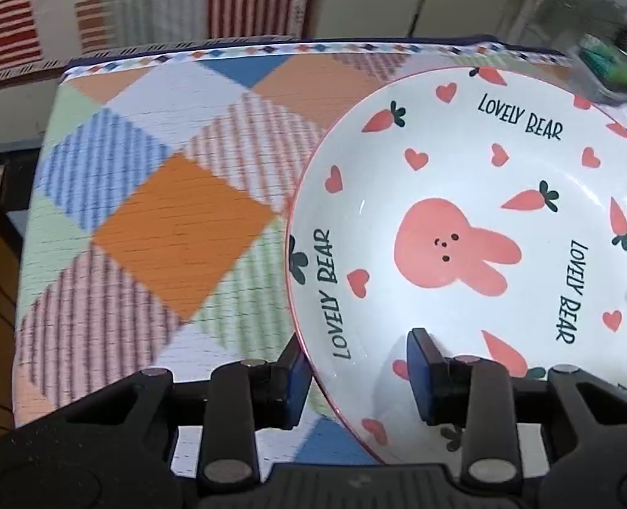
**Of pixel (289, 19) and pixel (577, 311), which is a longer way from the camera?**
The farther one is pixel (289, 19).

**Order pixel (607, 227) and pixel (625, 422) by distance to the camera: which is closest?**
Pixel (625, 422), I think.

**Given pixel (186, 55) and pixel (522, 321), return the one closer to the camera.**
I'd say pixel (522, 321).

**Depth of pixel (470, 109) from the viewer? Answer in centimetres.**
Its depth is about 19.3 cm.

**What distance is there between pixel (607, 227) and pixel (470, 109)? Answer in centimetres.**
Estimated: 8.8 cm.

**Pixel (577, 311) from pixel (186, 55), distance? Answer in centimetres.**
Estimated: 51.8 cm.

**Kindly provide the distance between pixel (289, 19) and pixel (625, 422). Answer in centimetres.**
Roughly 136.5 cm in a straight line.

